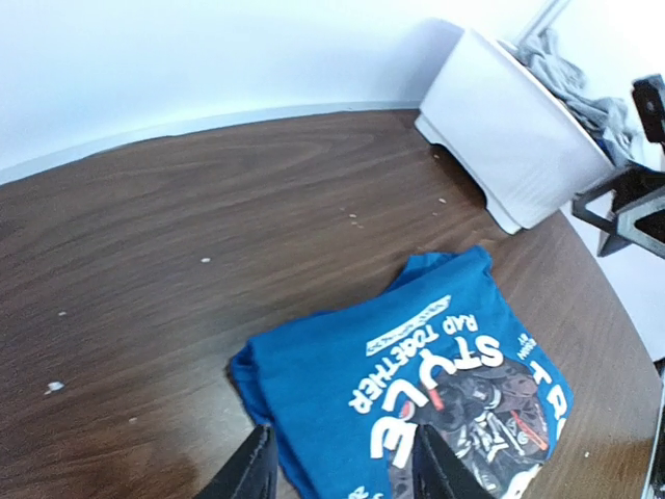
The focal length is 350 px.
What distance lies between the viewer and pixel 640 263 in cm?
50.6

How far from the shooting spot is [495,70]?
343 mm

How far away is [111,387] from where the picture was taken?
171 millimetres

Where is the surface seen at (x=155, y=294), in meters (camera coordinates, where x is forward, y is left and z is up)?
(0.212, 0.125, -0.023)

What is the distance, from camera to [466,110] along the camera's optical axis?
39.7 centimetres

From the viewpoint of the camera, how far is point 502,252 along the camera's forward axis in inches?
15.86

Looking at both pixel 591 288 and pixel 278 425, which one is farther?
pixel 591 288

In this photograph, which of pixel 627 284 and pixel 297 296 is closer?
pixel 297 296

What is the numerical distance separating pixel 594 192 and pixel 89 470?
1.338 ft

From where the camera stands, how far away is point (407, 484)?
18.7cm

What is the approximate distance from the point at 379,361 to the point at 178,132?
0.880ft

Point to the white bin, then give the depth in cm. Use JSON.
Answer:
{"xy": [509, 136], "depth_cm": 36.6}

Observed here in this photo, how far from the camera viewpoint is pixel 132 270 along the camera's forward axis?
0.697ft

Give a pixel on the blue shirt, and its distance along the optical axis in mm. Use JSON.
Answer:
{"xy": [416, 375], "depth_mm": 240}

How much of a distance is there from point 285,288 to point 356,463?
0.438 ft

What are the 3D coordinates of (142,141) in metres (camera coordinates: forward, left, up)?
(0.269, 0.179, 0.107)

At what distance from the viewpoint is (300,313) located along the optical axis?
25.2 cm

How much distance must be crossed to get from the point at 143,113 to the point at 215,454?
294 mm

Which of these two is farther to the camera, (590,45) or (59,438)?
(590,45)
